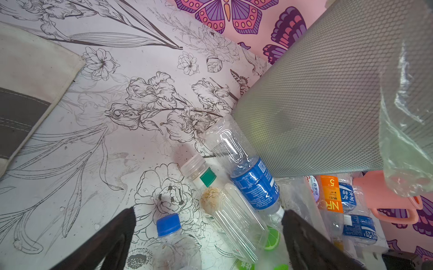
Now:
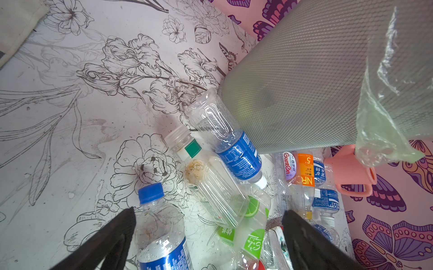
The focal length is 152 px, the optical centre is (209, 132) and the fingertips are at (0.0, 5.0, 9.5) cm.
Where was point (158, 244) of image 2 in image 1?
out of view
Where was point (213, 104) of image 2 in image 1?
[228, 130]
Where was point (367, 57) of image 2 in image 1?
[381, 87]
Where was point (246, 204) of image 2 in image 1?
[265, 236]
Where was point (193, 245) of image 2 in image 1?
out of view
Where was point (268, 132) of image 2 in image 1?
[285, 157]
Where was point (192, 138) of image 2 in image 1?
[207, 167]
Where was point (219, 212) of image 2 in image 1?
[237, 245]
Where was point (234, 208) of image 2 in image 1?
[253, 240]
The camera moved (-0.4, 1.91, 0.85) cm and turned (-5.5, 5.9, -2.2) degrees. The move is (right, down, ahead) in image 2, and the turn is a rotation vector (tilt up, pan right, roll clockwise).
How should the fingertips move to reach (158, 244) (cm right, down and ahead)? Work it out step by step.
In image 1: out of view, so can't triangulate
Depth by eye ≈ 16.3 cm
Right of the camera ≈ -5.4 cm
Down from the camera ≈ 11.3 cm
From the fingertips = (right, down, depth) − fingertips = (-5.4, 11.3, 16.3) − (0.0, 5.0, 9.5) = (-5.4, 6.3, 6.8) cm
Between the fingers? no
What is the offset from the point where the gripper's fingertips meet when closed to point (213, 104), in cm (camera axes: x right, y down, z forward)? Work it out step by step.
In image 1: (228, 130)
Lens distortion: small, but non-square pixels can throw off triangulation
Depth by eye ≈ 25.3 cm
Right of the camera ≈ 0.7 cm
Down from the camera ≈ -4.4 cm
From the fingertips = (right, down, depth) − fingertips = (0.7, -4.4, 25.3) − (0.0, 5.0, 9.5) = (0.7, -9.4, 15.8) cm
Between the fingers? no
